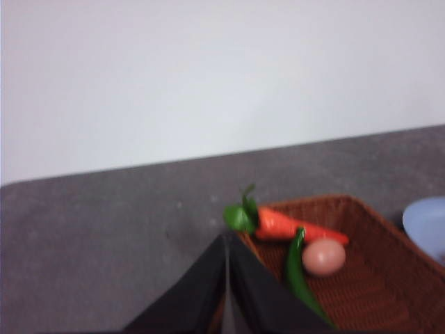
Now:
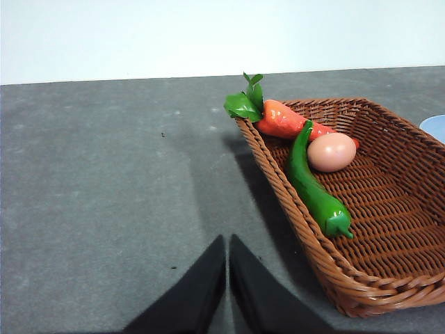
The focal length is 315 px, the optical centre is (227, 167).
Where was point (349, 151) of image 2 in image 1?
[339, 257]
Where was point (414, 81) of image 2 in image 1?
[397, 150]
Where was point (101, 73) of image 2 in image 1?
[107, 163]
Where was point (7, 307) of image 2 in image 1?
out of view
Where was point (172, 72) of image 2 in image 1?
[172, 156]
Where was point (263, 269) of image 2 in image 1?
on the gripper
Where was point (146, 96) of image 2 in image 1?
[149, 186]
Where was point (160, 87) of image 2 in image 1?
[161, 174]
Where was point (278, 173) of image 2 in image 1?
hidden
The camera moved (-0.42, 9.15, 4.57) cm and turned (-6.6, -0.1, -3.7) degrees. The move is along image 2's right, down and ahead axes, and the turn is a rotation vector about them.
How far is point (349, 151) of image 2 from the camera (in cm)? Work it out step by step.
Same point in image 1: (339, 257)
Lens distortion: small
Corrected for the turn = (339, 257) rotated by (6.6, 0.1, 3.7) degrees = (332, 226)
Parallax in y = 226 - 151 = 75 px
Pixels from centre = 226 - 167 = 59 px
Depth = (focal length · move down - pixels from centre · move ahead) / parallax = (315 · 9.15 - 59 · 4.57) / 75 = (2882.25 - 269.63) / 75 = 2612.62 / 75 = 34.8 cm
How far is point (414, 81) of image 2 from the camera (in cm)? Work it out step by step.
Same point in image 1: (397, 150)
Lens distortion: small
Corrected for the turn = (397, 150) rotated by (6.6, 0.1, 3.7) degrees = (402, 124)
Parallax in y = 124 - 81 = 43 px
Pixels from centre = 124 - 167 = -43 px
Depth = (focal length · move down - pixels from centre · move ahead) / parallax = (315 · 9.15 - (-43) · 4.57) / 43 = (2882.25 - (-196.51)) / 43 = 3078.76 / 43 = 71.6 cm
